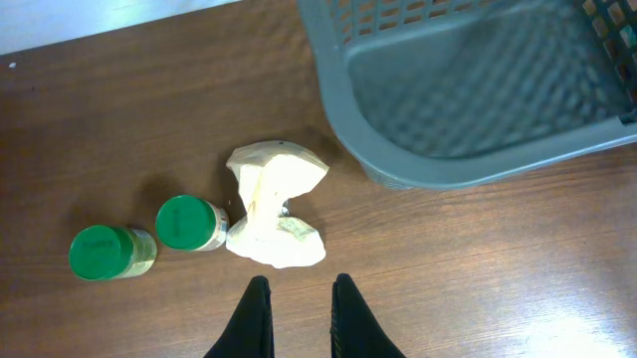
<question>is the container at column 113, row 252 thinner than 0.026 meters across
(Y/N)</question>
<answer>N</answer>
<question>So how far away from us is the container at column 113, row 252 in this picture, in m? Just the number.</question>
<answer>0.383</answer>
